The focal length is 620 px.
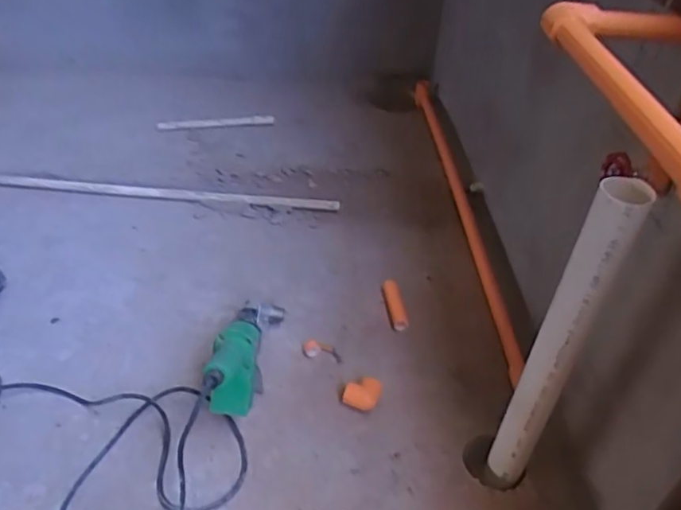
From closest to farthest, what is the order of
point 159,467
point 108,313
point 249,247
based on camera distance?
point 159,467
point 108,313
point 249,247

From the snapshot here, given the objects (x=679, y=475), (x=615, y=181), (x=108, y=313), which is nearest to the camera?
(x=615, y=181)

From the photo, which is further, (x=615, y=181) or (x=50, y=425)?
(x=50, y=425)

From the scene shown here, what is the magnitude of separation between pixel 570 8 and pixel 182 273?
2.635 feet

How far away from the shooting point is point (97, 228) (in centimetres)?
123.7

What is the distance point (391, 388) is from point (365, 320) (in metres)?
0.140

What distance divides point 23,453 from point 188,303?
1.198 feet

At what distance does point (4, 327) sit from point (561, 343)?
2.853ft

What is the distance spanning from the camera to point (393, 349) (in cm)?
105.2

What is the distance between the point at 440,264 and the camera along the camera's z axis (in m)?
1.213

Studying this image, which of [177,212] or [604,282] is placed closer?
[604,282]

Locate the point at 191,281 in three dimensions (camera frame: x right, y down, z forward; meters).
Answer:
(-0.278, 0.049, 1.142)

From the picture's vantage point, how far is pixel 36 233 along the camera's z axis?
1225 mm

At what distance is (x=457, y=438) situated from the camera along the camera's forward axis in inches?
36.80

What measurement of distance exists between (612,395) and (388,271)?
45.4 cm

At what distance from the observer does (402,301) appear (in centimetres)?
113.6

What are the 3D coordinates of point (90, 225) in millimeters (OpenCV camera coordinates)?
(-508, -60, 1239)

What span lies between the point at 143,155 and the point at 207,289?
524mm

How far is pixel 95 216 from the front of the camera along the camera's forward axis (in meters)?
1.260

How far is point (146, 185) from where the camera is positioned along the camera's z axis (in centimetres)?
135.8

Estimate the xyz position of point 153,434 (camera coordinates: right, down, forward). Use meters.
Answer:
(-0.268, 0.256, 0.875)

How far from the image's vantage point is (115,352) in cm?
100.6

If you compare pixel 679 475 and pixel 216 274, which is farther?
pixel 216 274
